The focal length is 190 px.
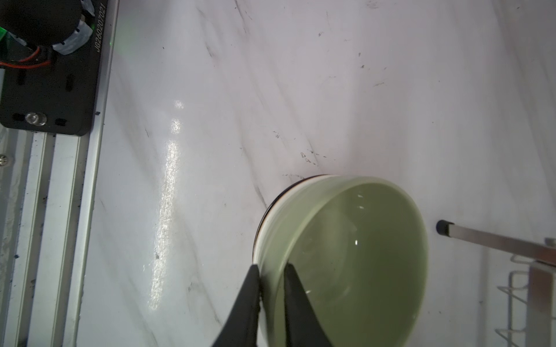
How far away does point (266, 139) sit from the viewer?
0.673 ft

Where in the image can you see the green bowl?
(346, 255)

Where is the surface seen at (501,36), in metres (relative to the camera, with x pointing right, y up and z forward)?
(0.283, 0.146, 0.238)

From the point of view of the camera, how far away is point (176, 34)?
7.86 inches

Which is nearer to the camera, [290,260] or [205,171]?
[290,260]

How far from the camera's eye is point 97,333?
182 millimetres

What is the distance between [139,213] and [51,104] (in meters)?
0.121

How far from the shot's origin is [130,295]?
0.187 m

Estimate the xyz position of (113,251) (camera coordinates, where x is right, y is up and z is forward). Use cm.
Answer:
(-15.1, -7.9, 18.6)

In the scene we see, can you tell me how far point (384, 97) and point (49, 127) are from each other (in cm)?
33.5

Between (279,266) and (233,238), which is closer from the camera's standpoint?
(279,266)

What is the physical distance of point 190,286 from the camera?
0.192 m

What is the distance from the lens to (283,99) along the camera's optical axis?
8.21 inches

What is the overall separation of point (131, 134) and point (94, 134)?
0.034m

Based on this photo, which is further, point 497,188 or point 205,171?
point 497,188

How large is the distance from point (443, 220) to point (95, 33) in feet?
1.330

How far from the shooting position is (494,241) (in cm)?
17.1

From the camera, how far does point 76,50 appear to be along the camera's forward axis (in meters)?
0.181
